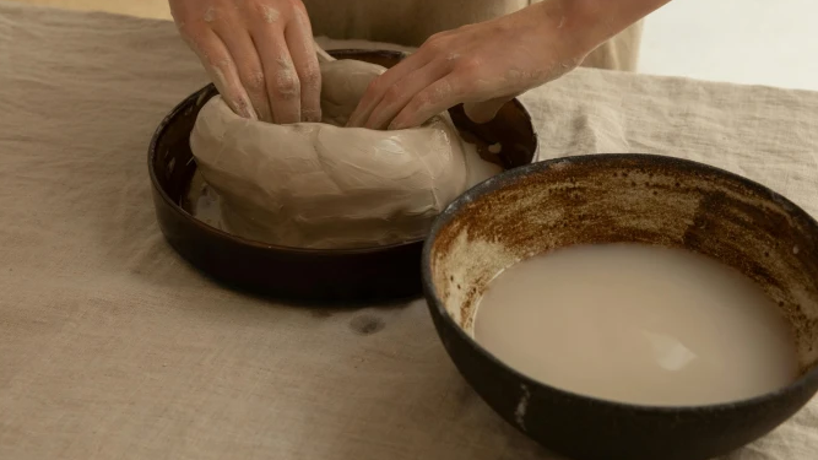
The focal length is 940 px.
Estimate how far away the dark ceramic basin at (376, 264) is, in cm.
68.8
